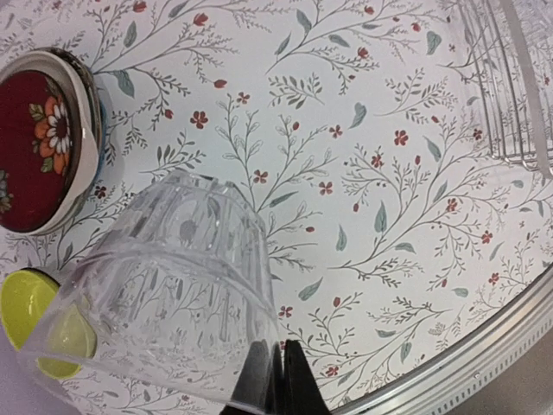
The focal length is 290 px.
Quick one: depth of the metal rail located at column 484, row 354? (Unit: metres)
0.314 meters
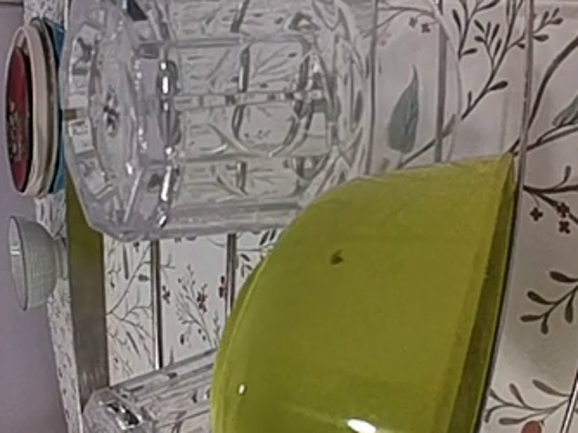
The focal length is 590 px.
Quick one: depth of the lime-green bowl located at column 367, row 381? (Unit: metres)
0.088 meters
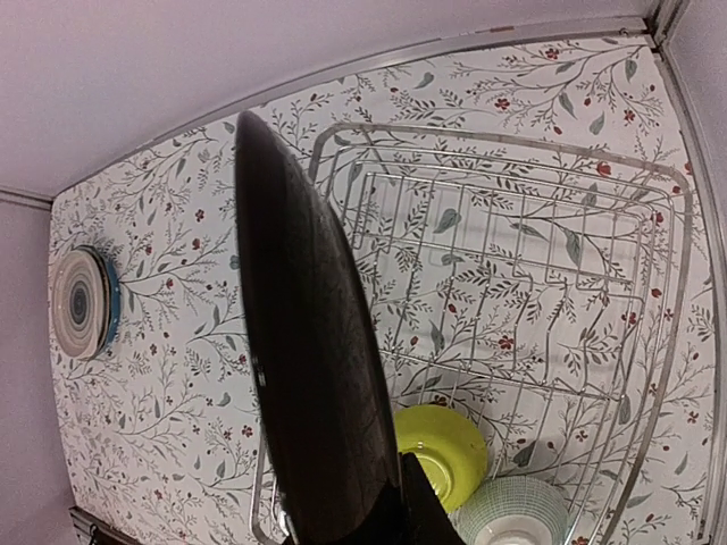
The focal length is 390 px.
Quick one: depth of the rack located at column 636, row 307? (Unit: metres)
0.311 meters
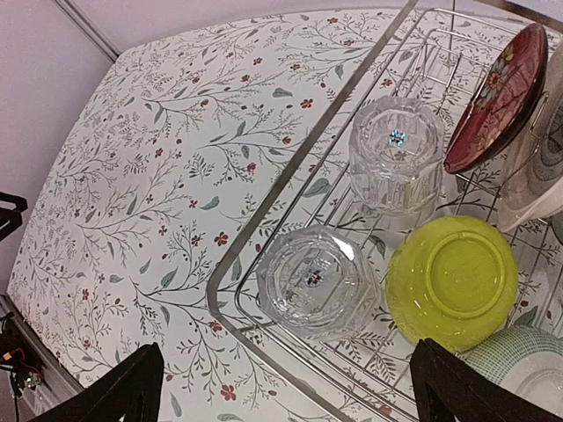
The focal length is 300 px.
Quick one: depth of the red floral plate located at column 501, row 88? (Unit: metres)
0.178 meters
